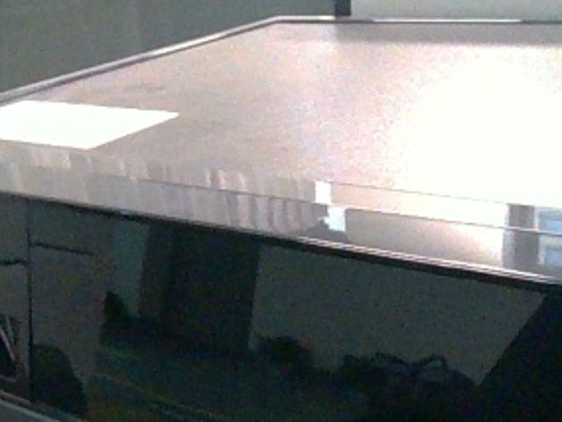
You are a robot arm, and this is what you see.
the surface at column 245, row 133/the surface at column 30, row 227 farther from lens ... surface at column 245, row 133
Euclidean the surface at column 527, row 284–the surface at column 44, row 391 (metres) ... 0.206
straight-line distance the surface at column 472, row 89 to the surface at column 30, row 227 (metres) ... 0.255
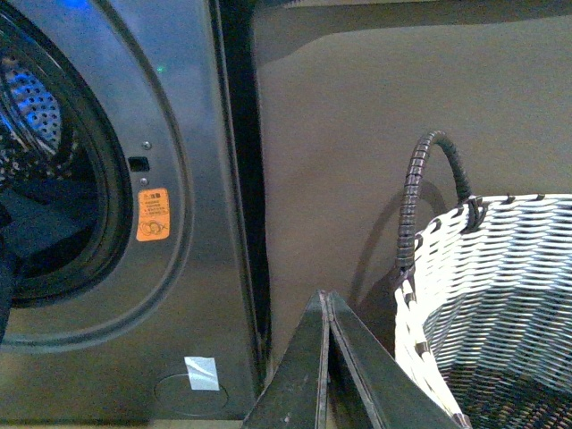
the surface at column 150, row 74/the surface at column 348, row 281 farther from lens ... surface at column 348, row 281
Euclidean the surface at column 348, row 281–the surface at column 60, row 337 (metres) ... 0.388
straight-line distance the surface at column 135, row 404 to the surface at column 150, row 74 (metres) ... 0.476
